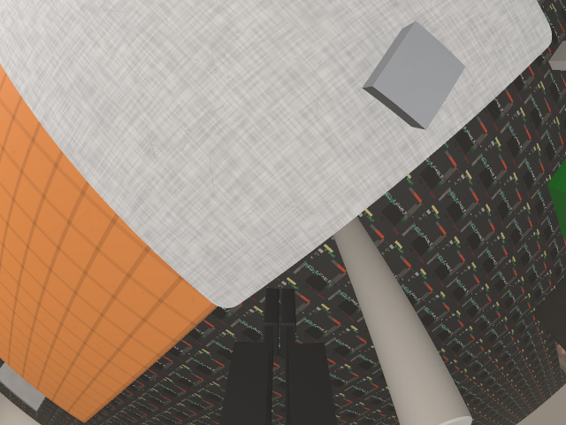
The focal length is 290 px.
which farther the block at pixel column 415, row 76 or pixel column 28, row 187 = pixel column 28, row 187
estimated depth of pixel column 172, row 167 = 144 mm
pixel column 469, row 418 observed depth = 231 mm
